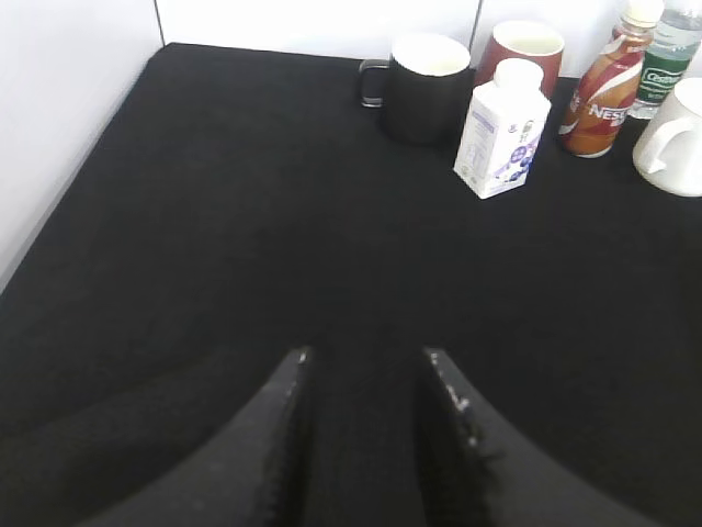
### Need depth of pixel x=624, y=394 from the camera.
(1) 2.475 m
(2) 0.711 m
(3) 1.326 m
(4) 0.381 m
(4)

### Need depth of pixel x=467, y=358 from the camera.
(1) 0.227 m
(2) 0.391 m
(2)

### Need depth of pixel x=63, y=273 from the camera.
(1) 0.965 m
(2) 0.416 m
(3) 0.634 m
(2)

